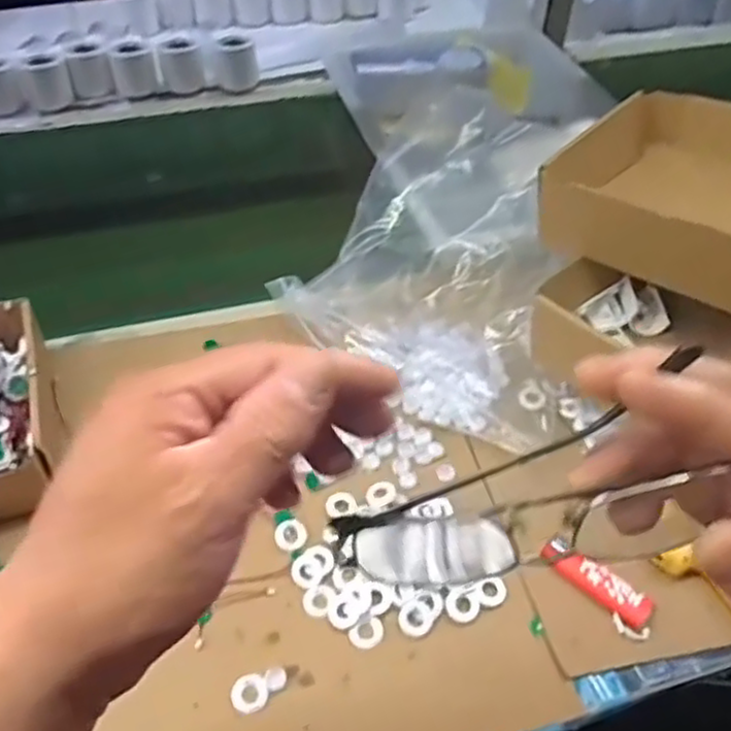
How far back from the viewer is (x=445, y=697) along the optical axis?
47.0 centimetres

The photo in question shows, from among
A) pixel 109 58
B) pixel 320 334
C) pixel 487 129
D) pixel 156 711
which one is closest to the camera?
pixel 156 711

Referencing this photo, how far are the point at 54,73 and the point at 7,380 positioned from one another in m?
0.582

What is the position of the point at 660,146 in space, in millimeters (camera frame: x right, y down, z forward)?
(289, -214, 720)

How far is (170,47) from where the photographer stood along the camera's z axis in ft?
3.236

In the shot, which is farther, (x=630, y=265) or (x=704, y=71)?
(x=704, y=71)

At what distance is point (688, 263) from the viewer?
55.0 cm

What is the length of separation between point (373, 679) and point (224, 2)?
3.465 ft

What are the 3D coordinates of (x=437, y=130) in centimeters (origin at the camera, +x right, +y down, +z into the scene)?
(7.3, -23.8, 74.1)

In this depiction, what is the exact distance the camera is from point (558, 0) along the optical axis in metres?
1.021

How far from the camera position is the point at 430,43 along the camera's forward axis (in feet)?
3.270

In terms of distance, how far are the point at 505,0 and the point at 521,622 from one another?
910 mm

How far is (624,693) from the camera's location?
0.471m

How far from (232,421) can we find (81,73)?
3.016ft

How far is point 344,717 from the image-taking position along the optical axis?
459mm

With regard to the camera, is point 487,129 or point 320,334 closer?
point 320,334

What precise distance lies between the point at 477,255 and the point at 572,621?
1.160 ft

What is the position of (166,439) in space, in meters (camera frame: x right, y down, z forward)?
(-0.061, 0.023, 0.220)

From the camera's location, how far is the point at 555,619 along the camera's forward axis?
0.502 metres

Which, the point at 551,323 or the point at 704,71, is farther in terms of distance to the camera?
the point at 704,71

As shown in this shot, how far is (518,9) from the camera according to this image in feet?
3.511

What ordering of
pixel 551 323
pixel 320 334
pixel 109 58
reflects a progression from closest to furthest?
pixel 551 323
pixel 320 334
pixel 109 58

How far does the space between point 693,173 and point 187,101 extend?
26.04 inches
